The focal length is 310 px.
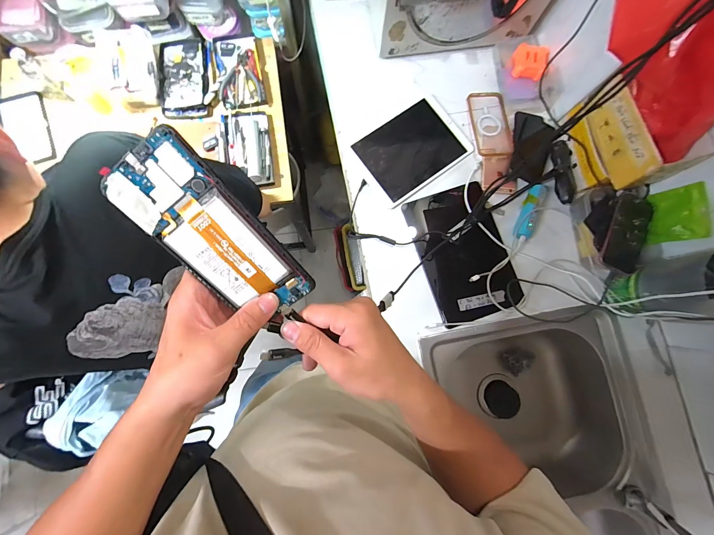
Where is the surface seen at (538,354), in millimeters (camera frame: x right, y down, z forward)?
(438, 210, 737)

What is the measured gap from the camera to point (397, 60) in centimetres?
69.2

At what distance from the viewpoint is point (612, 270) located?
559mm

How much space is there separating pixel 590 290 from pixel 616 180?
0.678ft

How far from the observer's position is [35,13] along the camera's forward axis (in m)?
0.72

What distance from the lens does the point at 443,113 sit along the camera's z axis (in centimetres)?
67.5

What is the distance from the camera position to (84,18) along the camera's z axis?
738 millimetres

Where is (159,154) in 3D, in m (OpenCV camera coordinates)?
(-0.135, -0.077, 0.208)

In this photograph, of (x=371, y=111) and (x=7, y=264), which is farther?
(x=371, y=111)

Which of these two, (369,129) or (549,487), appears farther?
(369,129)

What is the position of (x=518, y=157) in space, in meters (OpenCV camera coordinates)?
(0.353, -0.241, 0.667)

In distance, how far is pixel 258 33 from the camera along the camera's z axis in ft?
2.66

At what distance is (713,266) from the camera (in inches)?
18.44

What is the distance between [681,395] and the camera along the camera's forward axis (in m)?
0.58

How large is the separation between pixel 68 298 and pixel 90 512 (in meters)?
0.29

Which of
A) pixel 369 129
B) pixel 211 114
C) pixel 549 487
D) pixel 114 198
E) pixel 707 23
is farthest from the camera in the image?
pixel 211 114

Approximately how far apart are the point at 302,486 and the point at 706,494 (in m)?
0.78

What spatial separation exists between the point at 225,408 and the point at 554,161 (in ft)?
2.91

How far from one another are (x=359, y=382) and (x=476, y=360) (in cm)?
62.8

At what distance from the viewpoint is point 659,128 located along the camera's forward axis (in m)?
0.46

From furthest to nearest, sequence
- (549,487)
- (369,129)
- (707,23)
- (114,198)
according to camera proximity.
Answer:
(369,129) → (707,23) → (549,487) → (114,198)

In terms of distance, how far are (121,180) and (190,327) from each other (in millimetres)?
117

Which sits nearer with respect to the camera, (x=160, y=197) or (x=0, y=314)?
(x=160, y=197)
